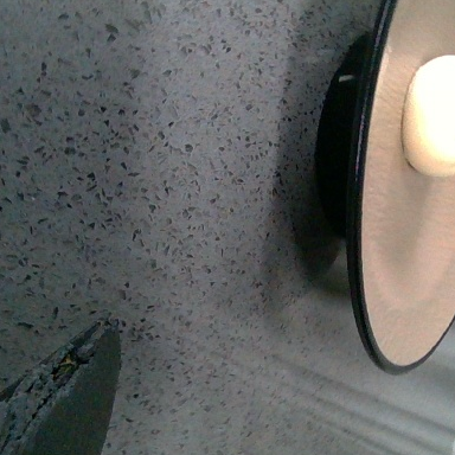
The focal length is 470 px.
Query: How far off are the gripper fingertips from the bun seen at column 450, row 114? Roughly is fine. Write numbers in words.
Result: Sixteen centimetres
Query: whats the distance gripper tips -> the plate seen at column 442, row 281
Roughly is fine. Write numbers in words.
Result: Twenty-one centimetres
